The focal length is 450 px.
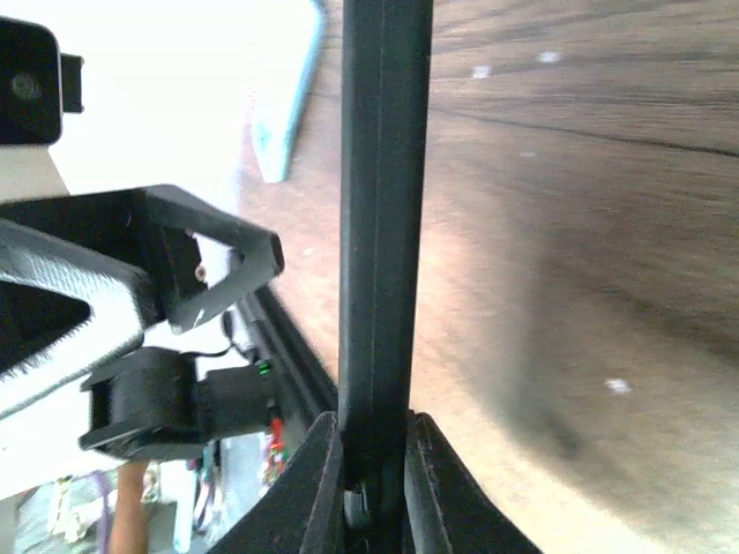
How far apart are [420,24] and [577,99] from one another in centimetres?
9.4

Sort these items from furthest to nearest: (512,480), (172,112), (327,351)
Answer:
(172,112) > (327,351) > (512,480)

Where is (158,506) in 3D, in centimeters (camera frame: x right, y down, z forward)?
(-58.4, 64.2, 124.9)

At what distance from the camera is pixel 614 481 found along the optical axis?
127 mm

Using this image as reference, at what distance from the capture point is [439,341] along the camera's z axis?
202 millimetres

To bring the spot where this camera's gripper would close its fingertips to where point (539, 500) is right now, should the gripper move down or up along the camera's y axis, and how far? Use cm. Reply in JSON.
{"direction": "down", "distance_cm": 4.2}

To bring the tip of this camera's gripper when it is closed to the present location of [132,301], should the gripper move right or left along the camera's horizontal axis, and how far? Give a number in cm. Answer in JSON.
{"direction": "left", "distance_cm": 5.9}

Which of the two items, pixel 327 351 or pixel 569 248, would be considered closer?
pixel 569 248

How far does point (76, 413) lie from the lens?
0.343 m

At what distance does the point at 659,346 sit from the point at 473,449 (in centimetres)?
9.2

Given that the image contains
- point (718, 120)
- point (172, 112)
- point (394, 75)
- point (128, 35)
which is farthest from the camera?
point (172, 112)

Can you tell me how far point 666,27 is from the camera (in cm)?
11.1

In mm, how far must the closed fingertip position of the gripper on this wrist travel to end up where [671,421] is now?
77

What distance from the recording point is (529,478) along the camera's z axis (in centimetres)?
15.6

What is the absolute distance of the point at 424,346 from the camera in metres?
0.213

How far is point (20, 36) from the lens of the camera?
15.4 cm

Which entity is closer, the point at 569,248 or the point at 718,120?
the point at 718,120

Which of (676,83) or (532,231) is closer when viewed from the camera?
(676,83)

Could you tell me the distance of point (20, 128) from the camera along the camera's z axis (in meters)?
0.162

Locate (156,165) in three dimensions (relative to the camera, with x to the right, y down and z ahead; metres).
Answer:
(-0.301, -0.159, 0.638)

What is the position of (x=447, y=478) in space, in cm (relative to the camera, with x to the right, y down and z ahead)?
(1.2, 2.9, 6.5)

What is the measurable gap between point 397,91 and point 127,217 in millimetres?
164

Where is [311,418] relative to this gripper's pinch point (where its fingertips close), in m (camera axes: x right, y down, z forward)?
(-0.045, 0.074, 0.250)

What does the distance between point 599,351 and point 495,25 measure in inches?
4.72

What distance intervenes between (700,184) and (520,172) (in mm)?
58

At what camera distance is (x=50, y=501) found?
1178mm

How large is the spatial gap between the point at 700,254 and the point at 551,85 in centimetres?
6.9
